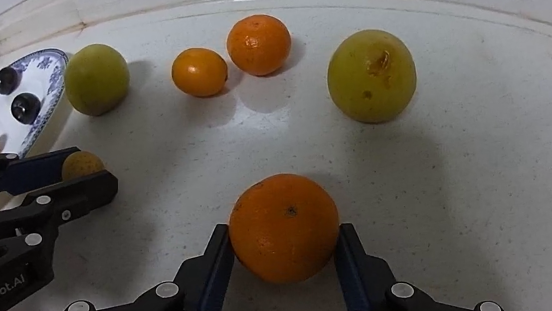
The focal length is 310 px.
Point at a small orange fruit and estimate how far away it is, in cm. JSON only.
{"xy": [258, 41], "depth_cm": 17.4}
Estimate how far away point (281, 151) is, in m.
0.159
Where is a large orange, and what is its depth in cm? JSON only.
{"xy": [283, 221], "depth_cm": 10.0}
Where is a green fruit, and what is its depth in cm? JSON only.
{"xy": [372, 77], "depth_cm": 13.4}
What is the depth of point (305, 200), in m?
0.106
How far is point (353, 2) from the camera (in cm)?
25.4
